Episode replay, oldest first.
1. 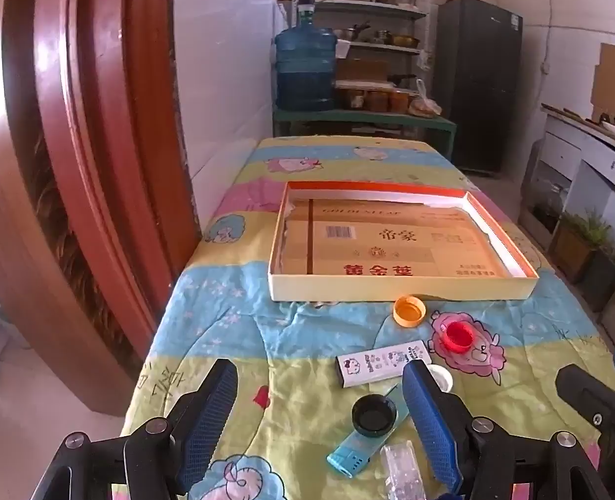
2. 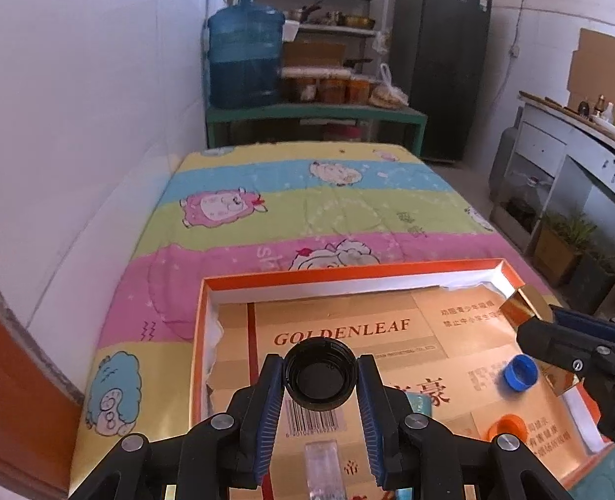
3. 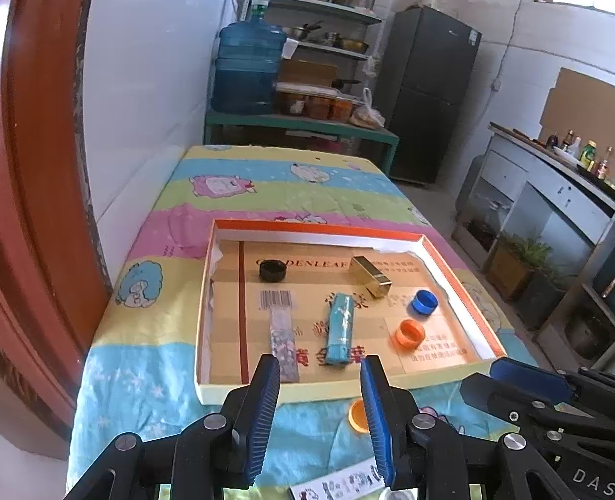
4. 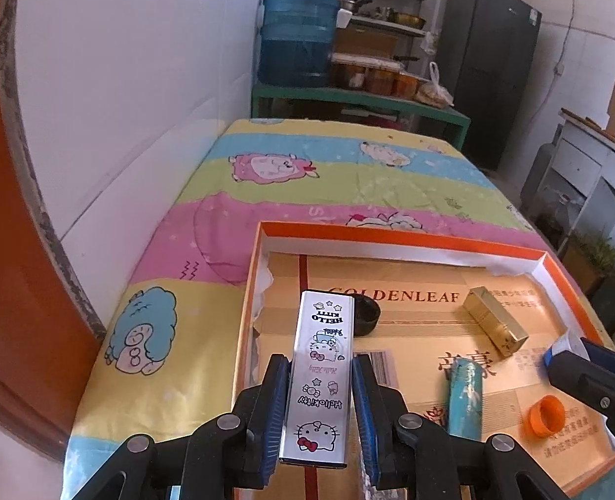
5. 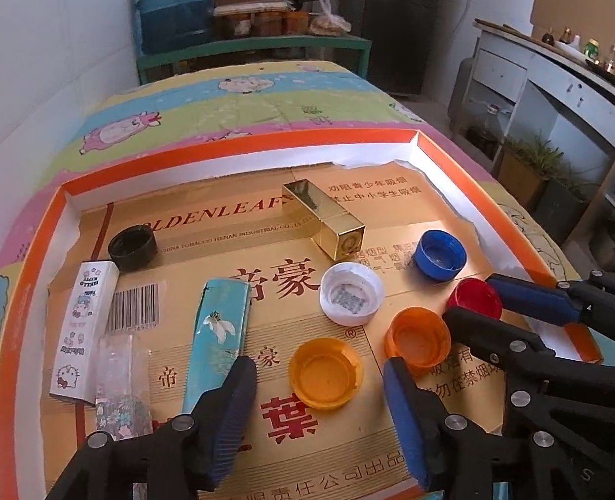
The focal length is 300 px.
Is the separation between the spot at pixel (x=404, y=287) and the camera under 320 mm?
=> Yes.
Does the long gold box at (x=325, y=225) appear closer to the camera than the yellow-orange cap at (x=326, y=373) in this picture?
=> No.
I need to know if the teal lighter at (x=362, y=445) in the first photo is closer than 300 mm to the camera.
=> Yes.
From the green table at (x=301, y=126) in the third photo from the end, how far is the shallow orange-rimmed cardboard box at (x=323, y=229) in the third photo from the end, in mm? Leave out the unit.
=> 887
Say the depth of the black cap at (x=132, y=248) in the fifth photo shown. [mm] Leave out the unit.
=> 158
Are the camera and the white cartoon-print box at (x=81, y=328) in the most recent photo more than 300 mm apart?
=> No.
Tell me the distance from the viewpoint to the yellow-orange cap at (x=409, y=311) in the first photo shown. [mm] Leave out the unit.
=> 273
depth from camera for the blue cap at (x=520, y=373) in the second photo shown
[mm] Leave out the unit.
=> 192
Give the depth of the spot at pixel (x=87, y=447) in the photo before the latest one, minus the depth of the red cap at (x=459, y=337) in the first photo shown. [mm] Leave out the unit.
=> -129
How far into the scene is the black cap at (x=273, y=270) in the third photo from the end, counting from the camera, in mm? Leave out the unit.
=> 333
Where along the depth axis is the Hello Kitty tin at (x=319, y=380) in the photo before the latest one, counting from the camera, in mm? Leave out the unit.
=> 108
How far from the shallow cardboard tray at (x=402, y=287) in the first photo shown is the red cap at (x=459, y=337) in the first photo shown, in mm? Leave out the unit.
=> 72
